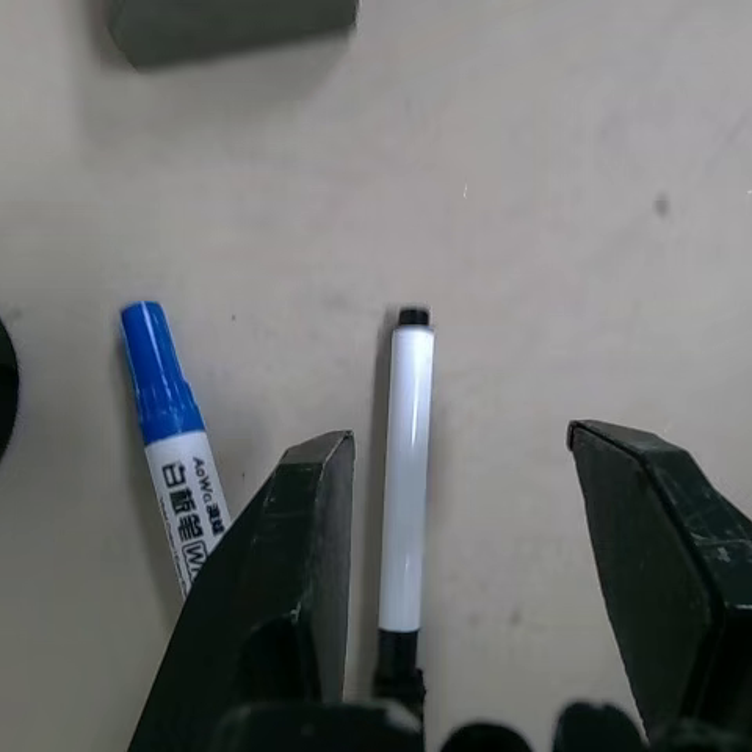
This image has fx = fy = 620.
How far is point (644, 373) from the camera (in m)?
0.15
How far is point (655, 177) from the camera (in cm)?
15.3
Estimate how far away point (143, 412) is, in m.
0.13
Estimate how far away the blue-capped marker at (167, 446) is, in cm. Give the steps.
Physical size ≈ 1.3 cm
Endpoints: (146, 452), (205, 436)
Size in the image = √((205 - 146)² + (452 - 436)²) = 61 px
Depth = focal length × physical size / size in the image = 620 × 1.3 / 61 = 13.2 cm
